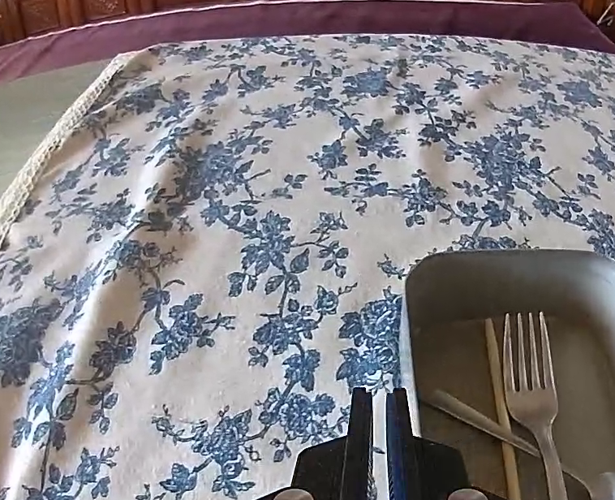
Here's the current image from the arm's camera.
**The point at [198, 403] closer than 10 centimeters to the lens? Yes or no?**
No

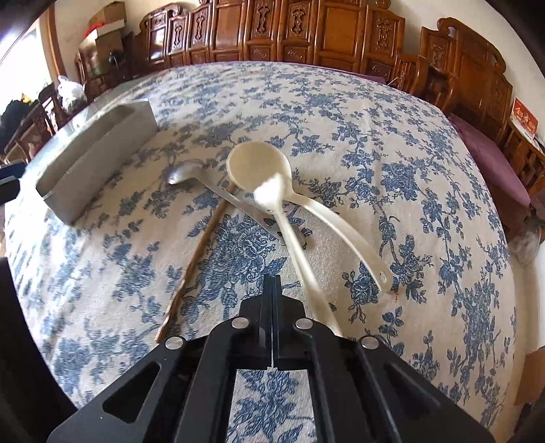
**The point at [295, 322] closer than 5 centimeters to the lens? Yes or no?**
No

